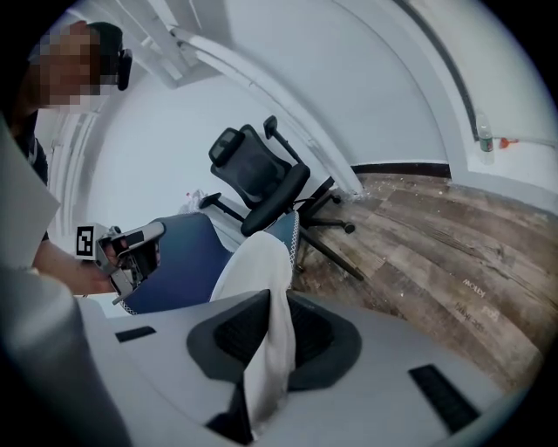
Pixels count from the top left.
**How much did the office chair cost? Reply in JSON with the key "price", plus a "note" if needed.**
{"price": null, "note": "The price can't be told from the photo."}

**Tell me the distance from the viewpoint to the black office chair seen at <257, 179>.**
101.0 centimetres.

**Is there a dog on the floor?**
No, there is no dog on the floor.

**How far back from the lens is pixel <306, 223>?**
91.2 centimetres.

**Give the depth of the spot seen at <179, 254> relative to the camera.**
42.1 centimetres.

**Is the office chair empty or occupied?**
The office chair is empty.

**What's the distance from my viewpoint to pixel <382, 217>?**
58.6 centimetres.

